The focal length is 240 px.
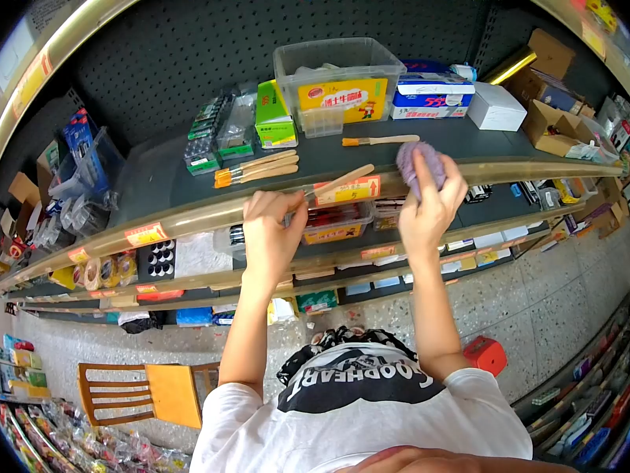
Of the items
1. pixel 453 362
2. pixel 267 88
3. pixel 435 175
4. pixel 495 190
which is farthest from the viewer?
pixel 495 190

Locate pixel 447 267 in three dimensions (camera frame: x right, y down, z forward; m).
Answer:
(0.798, 0.183, 1.291)

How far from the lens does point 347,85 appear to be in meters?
0.306

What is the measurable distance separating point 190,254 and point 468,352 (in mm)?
1730

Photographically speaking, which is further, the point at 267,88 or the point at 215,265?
the point at 215,265

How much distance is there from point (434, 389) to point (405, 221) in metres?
0.221

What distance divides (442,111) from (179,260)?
792mm

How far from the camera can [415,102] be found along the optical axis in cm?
34.8

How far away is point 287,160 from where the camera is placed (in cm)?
35.5

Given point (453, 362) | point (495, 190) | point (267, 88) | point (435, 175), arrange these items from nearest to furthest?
point (435, 175), point (453, 362), point (267, 88), point (495, 190)

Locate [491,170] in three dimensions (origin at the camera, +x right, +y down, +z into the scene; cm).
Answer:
(30.6, -11.6, 32.5)

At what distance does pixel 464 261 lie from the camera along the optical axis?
133.5 centimetres

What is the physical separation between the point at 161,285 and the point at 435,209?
75.8 cm

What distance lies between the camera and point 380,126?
1.256ft

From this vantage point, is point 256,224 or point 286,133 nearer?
point 256,224

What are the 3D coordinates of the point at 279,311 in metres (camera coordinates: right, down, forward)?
(-0.175, 0.362, 1.130)

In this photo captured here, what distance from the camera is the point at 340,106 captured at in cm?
34.1

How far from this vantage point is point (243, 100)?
1.457ft

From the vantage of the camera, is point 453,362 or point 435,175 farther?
point 453,362

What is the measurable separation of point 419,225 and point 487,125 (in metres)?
0.304

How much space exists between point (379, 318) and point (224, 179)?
132.1 cm

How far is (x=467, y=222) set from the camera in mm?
673

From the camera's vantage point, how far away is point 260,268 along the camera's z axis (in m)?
0.296
